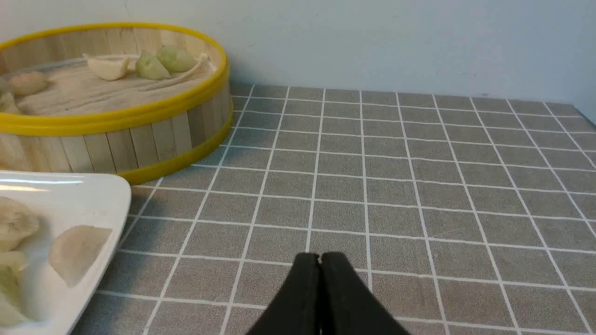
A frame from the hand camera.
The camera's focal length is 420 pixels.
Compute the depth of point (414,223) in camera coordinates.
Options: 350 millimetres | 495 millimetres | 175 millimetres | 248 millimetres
350 millimetres
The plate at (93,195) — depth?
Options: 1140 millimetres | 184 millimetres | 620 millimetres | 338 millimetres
338 millimetres
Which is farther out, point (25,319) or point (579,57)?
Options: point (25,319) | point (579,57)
point (579,57)
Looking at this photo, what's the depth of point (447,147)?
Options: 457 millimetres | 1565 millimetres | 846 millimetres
457 millimetres
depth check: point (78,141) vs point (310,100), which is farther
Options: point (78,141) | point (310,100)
point (310,100)
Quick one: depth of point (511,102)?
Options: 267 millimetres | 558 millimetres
558 millimetres
